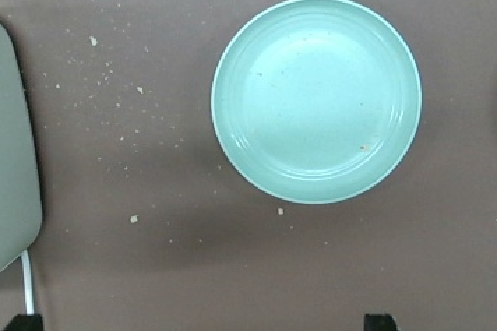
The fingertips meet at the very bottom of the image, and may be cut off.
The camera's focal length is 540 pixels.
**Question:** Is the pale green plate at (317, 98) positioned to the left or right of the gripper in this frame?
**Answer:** right

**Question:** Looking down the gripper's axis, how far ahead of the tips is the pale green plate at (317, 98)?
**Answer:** approximately 374 millimeters

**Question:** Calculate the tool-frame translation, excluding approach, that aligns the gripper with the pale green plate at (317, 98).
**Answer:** 85 millimeters right, 51 millimeters up

